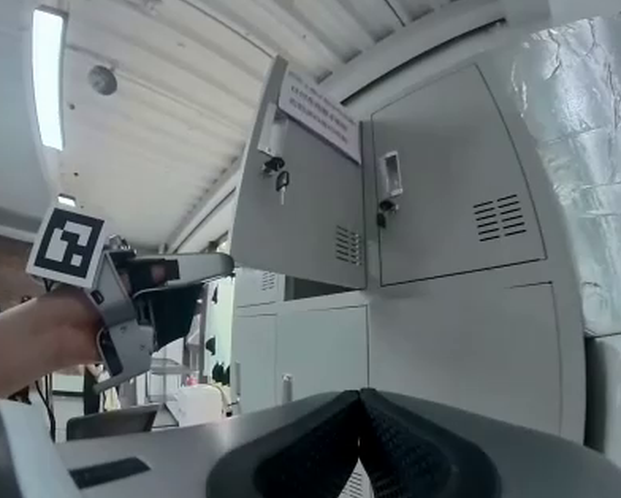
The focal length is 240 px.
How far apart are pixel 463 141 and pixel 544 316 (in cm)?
30.9

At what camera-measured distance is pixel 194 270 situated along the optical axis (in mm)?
240

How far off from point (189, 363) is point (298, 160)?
155.22 inches

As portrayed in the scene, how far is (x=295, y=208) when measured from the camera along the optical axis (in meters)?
0.369

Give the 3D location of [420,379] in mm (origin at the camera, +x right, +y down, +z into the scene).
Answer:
(158, 195, 296)

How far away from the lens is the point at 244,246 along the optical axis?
30.2cm

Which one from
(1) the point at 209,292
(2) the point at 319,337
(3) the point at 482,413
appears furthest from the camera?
(1) the point at 209,292

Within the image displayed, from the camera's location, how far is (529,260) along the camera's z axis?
0.752 feet

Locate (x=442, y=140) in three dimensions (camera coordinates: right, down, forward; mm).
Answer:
(231, -205, 376)

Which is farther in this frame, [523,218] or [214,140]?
[214,140]

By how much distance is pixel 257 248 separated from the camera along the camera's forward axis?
31.3cm

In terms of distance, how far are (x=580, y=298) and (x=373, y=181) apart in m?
0.415

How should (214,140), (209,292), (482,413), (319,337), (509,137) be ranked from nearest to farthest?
(482,413) < (509,137) < (319,337) < (214,140) < (209,292)

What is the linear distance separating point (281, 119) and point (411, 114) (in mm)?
274

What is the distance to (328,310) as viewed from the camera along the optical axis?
48.1 centimetres

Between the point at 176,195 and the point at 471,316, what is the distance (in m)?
3.334

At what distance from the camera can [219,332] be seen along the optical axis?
272.6cm

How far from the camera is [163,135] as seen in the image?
77.41 inches

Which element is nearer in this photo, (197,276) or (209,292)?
(197,276)

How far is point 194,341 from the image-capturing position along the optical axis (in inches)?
129.26

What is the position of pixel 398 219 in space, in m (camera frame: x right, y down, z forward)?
(0.156, -0.055, 0.410)

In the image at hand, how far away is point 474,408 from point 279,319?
1.575 ft

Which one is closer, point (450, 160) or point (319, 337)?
point (450, 160)
